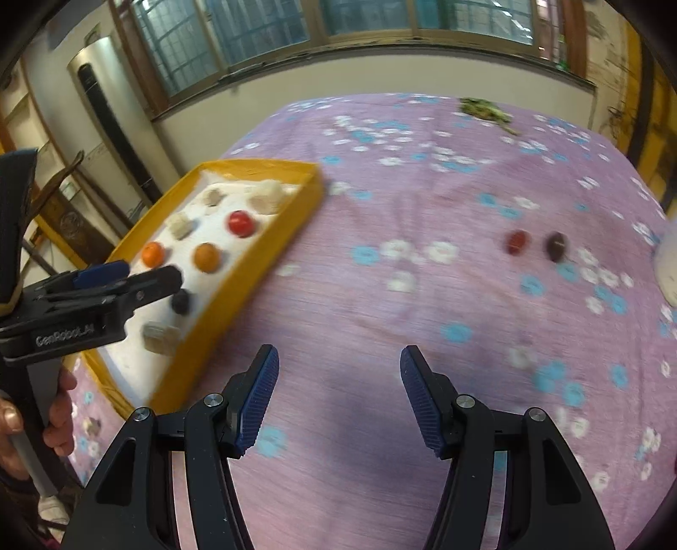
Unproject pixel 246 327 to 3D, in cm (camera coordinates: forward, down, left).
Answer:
(20.9, 3.9, 7.7)

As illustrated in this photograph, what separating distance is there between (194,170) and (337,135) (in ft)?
0.796

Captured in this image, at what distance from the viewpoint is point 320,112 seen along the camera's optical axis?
1.478 ft

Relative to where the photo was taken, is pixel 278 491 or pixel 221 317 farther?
pixel 221 317

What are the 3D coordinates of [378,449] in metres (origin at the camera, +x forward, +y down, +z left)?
(0.137, 0.105, -0.027)

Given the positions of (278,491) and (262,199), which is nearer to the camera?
(278,491)

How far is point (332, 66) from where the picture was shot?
0.913 metres

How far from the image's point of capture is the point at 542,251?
0.188 m

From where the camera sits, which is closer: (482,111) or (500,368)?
(500,368)

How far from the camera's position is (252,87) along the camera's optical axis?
1.074 meters

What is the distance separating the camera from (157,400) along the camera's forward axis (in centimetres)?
14.5

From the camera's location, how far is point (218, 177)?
0.354m

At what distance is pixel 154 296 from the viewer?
0.393 feet

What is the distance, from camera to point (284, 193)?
28.5 cm

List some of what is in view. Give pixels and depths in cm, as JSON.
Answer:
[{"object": "small red fruit", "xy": [517, 242], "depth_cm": 18.8}]

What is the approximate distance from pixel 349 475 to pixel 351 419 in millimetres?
38

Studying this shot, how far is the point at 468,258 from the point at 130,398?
34.8 cm

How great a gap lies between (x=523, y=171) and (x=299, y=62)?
1.219 metres
